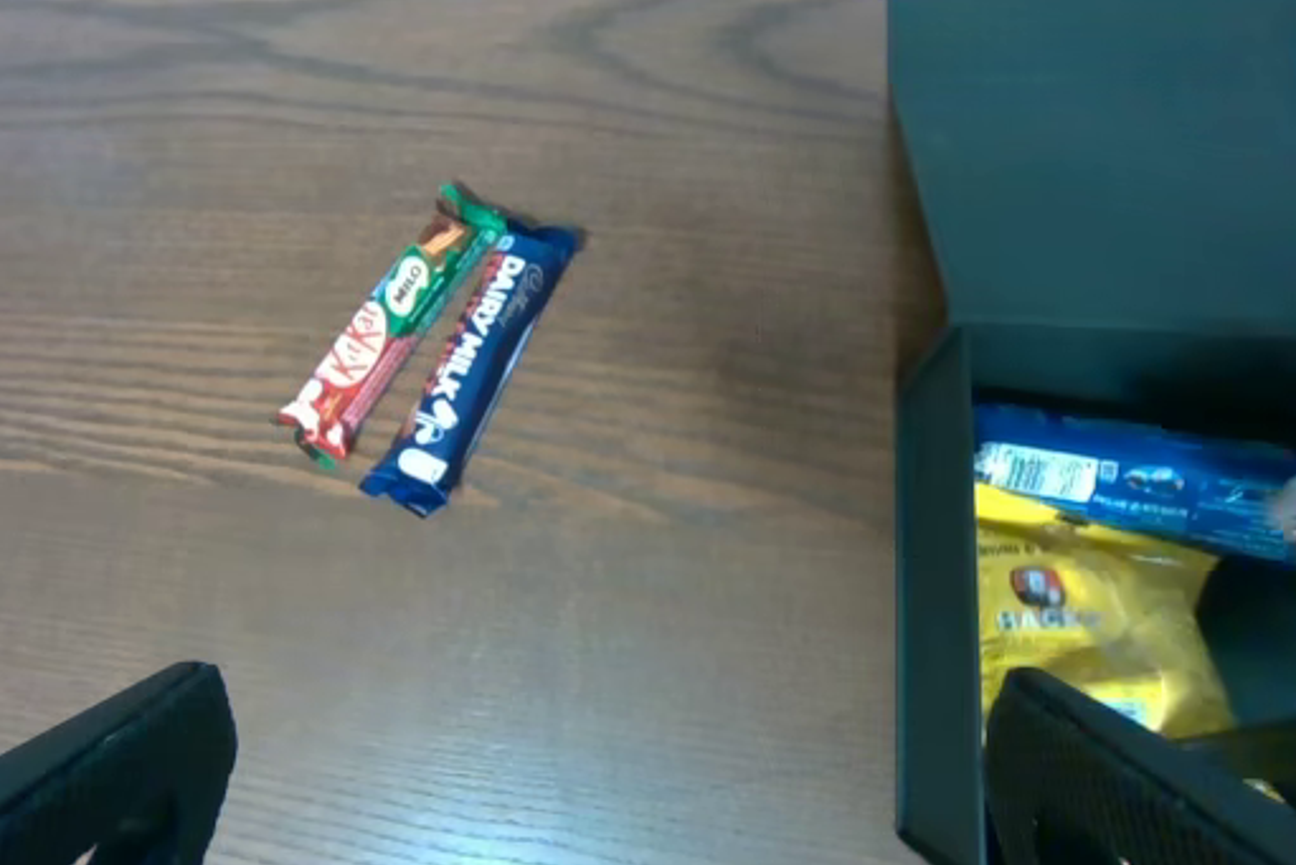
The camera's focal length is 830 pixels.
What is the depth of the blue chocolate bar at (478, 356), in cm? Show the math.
True span ≈ 14.2 cm
Edge pixels: (398, 502), (549, 229)
Span in pixels = √((549 − 398)² + (502 − 229)²) = 312 px
Depth = focal length × true span / span in pixels = 830 × 14.2 / 312 = 37.8 cm
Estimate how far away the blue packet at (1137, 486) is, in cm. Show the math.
True span ≈ 3.9 cm
Edge pixels: (1131, 528), (1147, 428)
Span in pixels = √((1147 − 1131)² + (528 − 428)²) = 101 px
Depth = focal length × true span / span in pixels = 830 × 3.9 / 101 = 32.0 cm
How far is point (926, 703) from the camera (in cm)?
29.7
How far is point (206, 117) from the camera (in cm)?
44.2
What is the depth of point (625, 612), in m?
0.35
